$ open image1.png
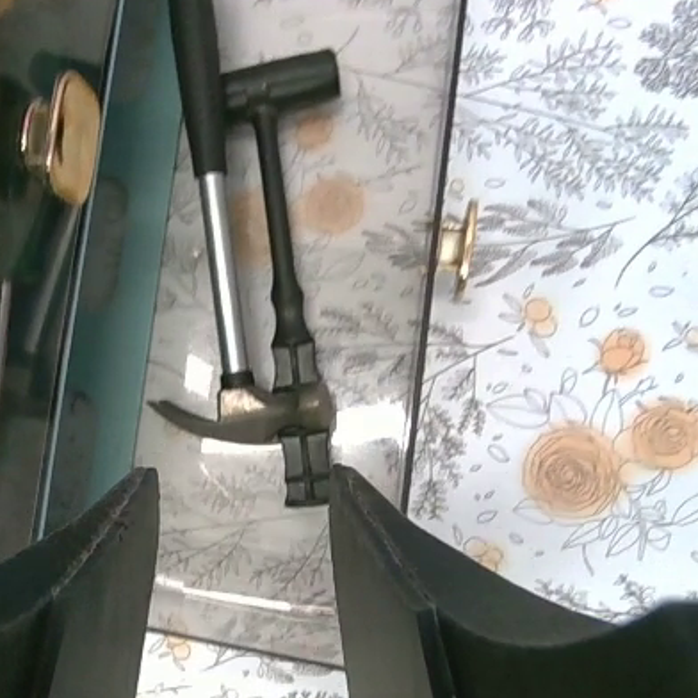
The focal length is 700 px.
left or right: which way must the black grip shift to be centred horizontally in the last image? Right
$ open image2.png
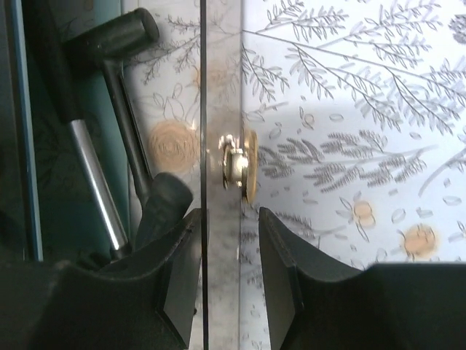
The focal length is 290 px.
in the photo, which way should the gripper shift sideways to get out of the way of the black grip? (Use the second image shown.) Right
